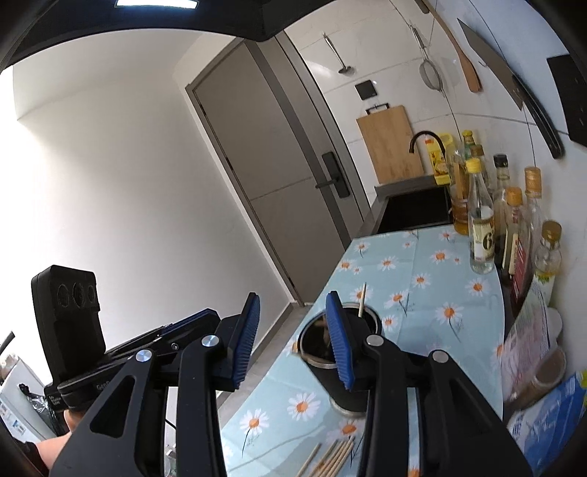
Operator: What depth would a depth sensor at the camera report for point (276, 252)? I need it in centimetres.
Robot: ~184.0 centimetres
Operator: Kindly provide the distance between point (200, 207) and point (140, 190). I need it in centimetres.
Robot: ~45.0 centimetres
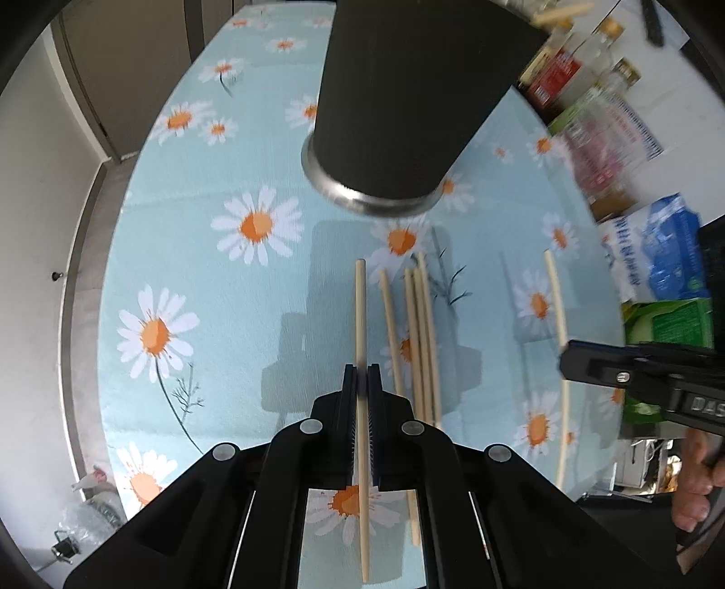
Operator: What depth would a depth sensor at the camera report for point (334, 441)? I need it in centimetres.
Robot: ~7.7 centimetres
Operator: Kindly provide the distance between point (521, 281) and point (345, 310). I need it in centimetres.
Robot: ~15.1 centimetres
